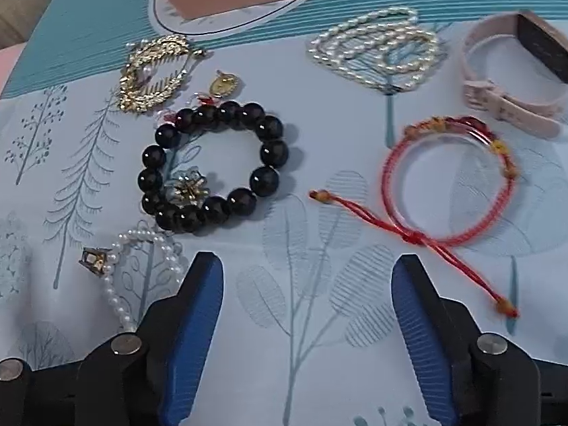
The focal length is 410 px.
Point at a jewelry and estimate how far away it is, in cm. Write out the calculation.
Pixel: (374, 37)
Opposite edges: (334, 71), (436, 34)
Size in pixels = sqrt((436 - 334)^2 + (71 - 34)^2) = 109 px
True size ≈ 6.2 cm
Distance from the camera = focal length * true size / size in pixels = 410 * 6.2 / 109 = 23.3 cm
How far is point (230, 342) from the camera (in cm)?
18.2
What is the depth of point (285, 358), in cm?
17.1
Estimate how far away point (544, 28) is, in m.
0.175
